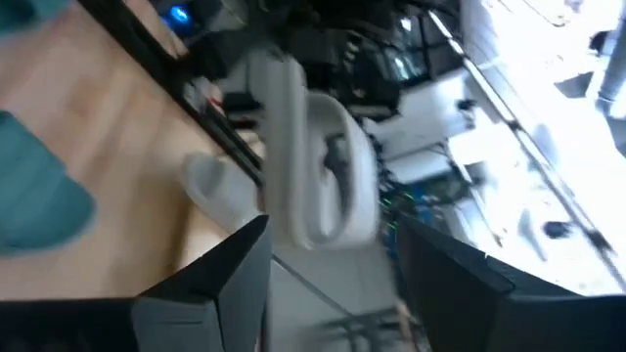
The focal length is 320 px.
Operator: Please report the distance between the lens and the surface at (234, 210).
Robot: 54 centimetres.
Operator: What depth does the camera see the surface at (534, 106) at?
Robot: 318 centimetres.
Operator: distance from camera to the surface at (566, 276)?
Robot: 370 centimetres.
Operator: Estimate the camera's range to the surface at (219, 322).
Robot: 6 centimetres.
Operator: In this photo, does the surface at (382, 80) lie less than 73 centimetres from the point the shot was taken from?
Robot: Yes.
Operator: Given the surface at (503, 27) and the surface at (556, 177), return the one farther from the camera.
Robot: The surface at (503, 27).
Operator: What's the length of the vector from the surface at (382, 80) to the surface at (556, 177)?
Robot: 307 centimetres.
